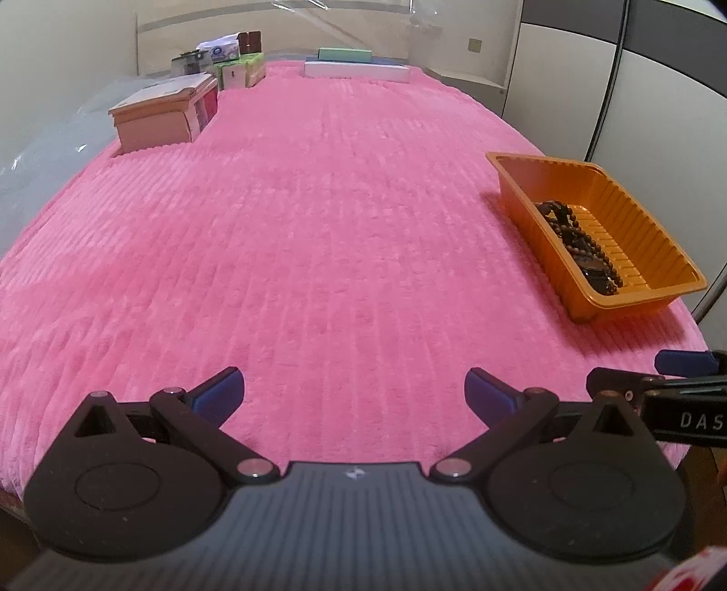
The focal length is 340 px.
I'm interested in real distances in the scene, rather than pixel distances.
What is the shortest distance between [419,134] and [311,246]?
39.6 cm

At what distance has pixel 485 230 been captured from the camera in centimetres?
36.1

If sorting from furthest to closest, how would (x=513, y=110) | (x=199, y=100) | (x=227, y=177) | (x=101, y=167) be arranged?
(x=513, y=110) → (x=199, y=100) → (x=101, y=167) → (x=227, y=177)

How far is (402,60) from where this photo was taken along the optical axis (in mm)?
1620

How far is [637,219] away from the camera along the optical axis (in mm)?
321

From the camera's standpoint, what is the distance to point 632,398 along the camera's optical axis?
0.394 ft

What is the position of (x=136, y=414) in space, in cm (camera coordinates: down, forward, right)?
(3.8, 7.9, -6.5)

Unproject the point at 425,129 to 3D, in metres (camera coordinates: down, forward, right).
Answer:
(-0.312, 0.612, 0.139)

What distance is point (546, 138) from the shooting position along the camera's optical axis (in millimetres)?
1520

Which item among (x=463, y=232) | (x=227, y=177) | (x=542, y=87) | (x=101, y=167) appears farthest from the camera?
(x=542, y=87)

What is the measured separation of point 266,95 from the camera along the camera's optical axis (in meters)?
0.760

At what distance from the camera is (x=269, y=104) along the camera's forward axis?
68.6 centimetres

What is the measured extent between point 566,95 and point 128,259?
189.9cm

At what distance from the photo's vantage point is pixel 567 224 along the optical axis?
0.307 m

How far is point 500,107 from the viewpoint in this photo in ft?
5.348

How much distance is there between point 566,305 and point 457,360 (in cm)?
13.6

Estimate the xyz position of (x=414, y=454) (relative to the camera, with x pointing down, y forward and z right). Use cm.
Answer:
(9.8, 17.7, 3.4)

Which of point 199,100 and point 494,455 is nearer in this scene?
point 494,455

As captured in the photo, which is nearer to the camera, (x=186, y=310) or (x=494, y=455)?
(x=494, y=455)

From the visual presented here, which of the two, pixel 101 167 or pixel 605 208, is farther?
pixel 101 167

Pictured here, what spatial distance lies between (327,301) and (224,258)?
111 mm

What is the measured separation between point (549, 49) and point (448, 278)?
1.895 m

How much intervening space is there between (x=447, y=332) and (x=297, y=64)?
1.391 m
